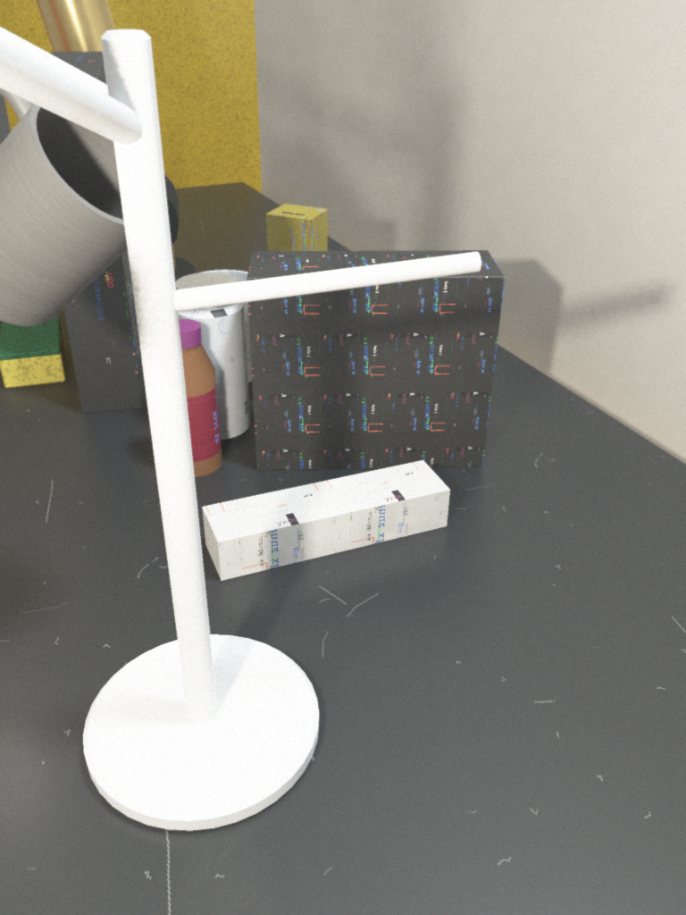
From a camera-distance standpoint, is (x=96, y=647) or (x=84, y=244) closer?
(x=84, y=244)

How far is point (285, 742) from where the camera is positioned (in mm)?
448

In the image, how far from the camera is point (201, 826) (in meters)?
0.41

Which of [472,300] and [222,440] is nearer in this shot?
[472,300]

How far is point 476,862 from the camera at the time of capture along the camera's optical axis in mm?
405

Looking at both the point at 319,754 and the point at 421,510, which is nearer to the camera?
the point at 319,754

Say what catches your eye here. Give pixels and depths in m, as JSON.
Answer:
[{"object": "sponge", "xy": [32, 354], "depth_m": 0.823}]

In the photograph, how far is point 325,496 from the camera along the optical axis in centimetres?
61.2

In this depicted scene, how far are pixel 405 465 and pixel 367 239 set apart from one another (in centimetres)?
70.4

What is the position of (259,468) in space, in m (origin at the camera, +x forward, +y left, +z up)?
(0.706, 0.071, -0.010)

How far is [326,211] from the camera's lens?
71.3 centimetres

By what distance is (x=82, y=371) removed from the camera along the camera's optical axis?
0.77 m

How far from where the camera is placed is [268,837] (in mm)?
415

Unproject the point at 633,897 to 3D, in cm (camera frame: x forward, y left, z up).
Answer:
(39.1, -13.8, -20.8)

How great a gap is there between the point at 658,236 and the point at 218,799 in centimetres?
60.9

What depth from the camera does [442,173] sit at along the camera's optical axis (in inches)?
40.98

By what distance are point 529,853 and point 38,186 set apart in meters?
0.39

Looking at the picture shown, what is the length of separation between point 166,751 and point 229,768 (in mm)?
36
